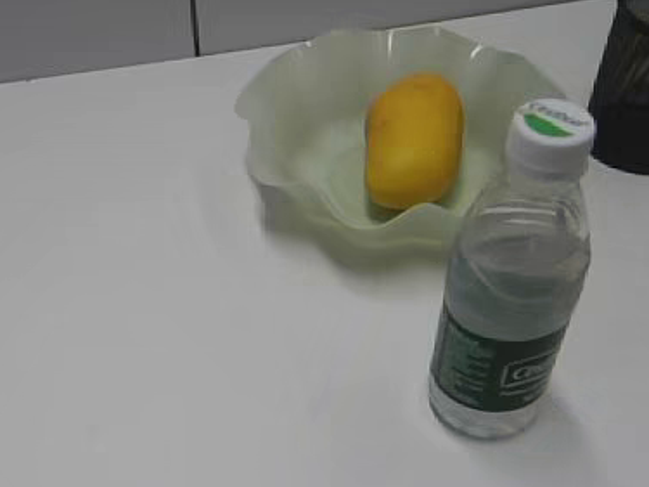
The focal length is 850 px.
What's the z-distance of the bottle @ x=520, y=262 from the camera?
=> About 35.0 centimeters.
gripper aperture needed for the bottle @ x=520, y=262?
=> About 5.6 centimeters.
